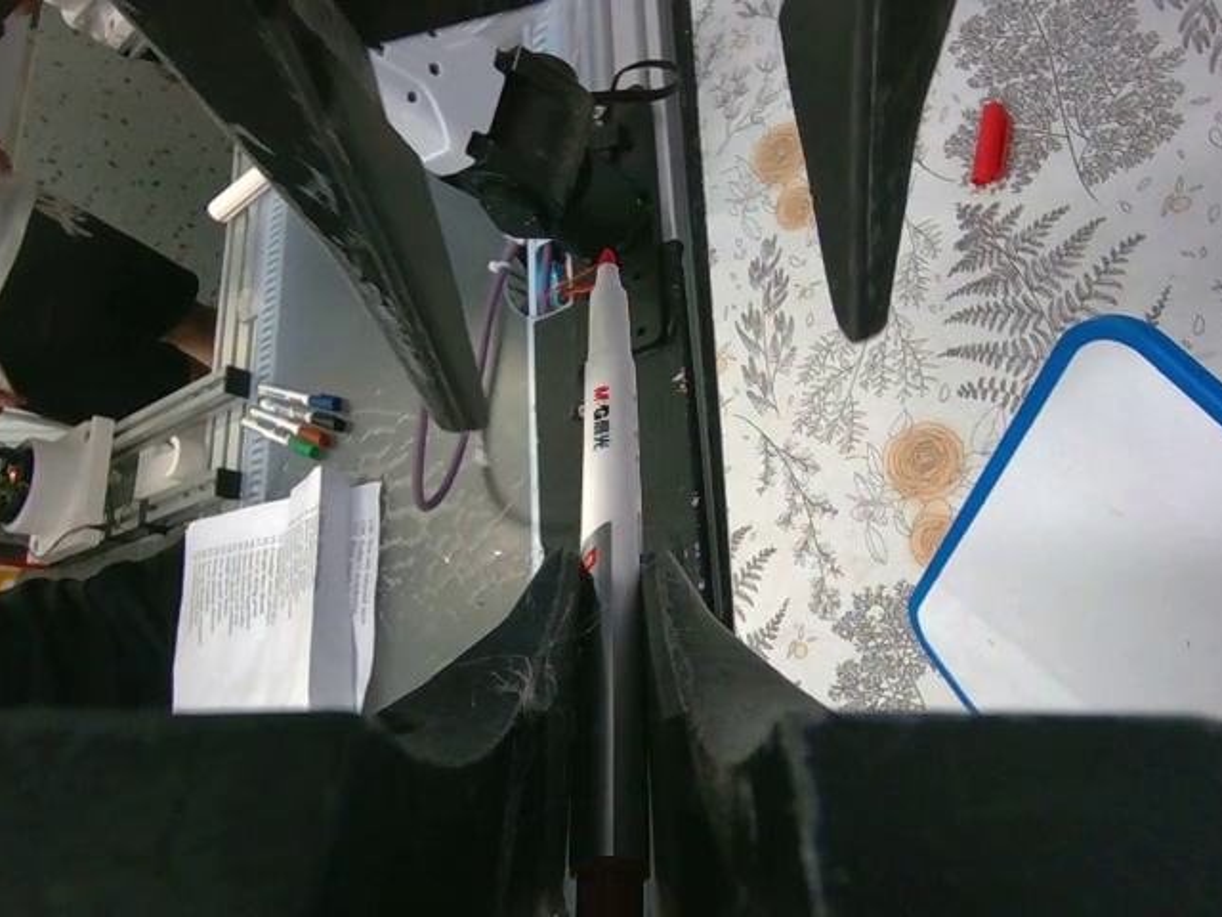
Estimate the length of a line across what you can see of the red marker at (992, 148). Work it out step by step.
Actual size ≈ 4.4 cm
Endpoints: (986, 184), (1001, 103)
Size in pixels = √((1001 - 986)² + (184 - 103)²) = 82 px
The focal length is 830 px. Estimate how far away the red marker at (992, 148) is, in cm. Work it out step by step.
Distance = focal length × actual size / size in pixels = 830 × 4.4 / 82 = 44.5 cm
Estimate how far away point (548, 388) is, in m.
0.577
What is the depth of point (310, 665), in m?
0.609
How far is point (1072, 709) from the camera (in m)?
0.295
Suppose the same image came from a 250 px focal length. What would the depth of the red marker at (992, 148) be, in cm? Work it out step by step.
Distance = focal length × actual size / size in pixels = 250 × 4.4 / 82 = 13.4 cm
